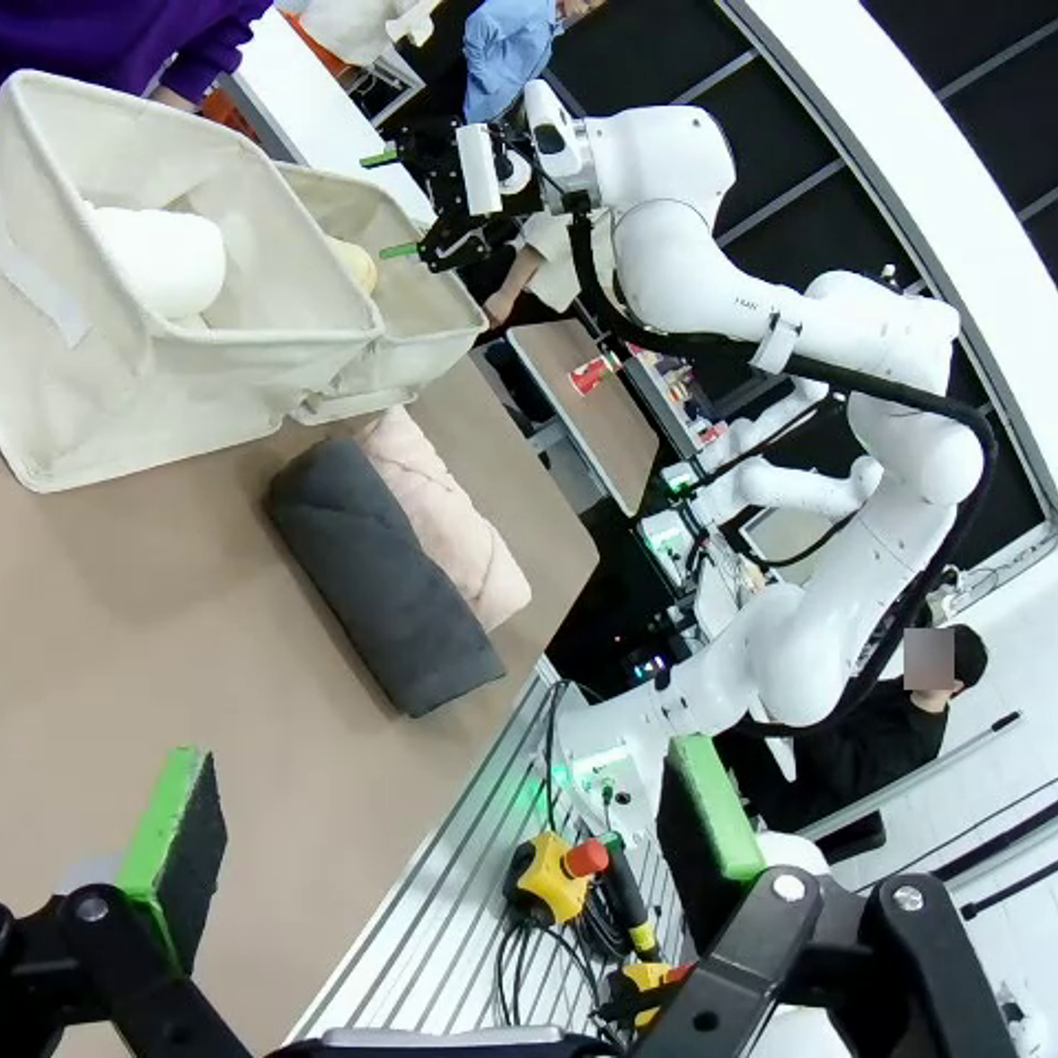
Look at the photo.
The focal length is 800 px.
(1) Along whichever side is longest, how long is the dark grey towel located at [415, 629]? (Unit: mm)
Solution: Roughly 204 millimeters
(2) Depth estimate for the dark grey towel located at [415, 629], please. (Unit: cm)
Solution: Roughly 55.2 centimeters
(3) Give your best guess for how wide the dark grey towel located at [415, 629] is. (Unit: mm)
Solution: Roughly 77 millimeters
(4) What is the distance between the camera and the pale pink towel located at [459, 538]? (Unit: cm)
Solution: Roughly 69.2 centimeters
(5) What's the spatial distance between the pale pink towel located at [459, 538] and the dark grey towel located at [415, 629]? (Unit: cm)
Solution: Roughly 15.7 centimeters
